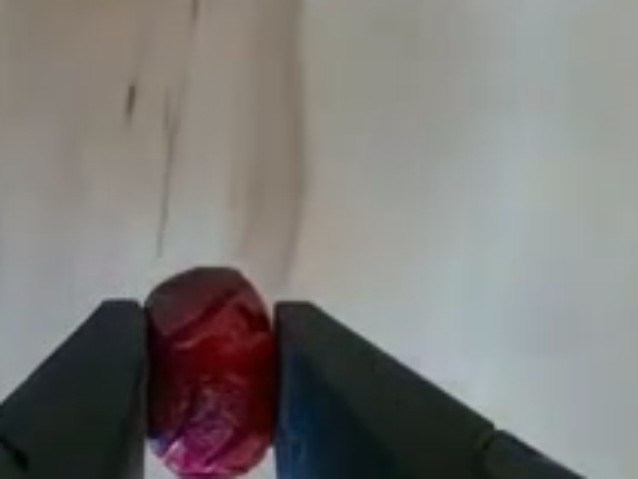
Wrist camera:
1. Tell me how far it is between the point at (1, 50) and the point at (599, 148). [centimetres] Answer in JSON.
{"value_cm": 8.6}
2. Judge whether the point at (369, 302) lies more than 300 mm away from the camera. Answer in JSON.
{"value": false}
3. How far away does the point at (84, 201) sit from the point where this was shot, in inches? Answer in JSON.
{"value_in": 5.4}
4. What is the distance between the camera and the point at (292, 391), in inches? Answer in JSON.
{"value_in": 3.7}
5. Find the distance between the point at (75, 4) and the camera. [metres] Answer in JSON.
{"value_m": 0.127}
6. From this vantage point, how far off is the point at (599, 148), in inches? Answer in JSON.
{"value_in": 5.9}
